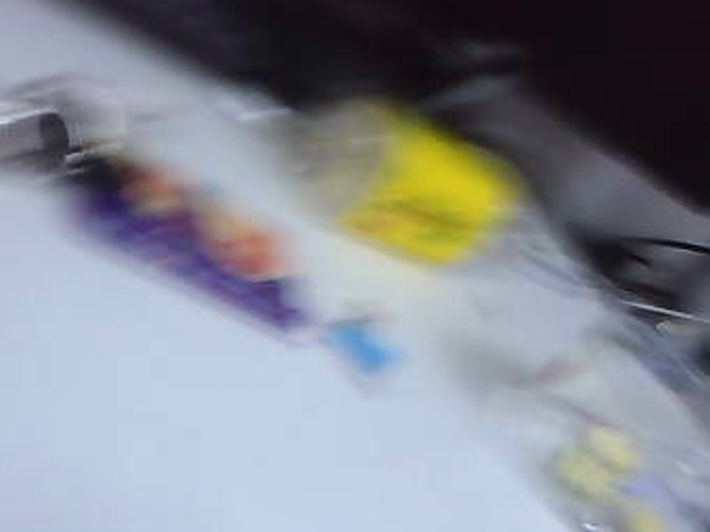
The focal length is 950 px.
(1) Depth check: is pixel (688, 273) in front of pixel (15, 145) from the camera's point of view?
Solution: Nope
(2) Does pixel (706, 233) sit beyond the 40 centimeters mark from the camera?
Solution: Yep
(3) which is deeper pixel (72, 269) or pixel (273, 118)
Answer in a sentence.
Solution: Pixel (273, 118) sits farther back.
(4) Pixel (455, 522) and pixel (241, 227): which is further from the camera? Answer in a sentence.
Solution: Pixel (241, 227) is deeper.
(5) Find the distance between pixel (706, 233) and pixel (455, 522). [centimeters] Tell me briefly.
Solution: Looks like 60.9 centimeters.
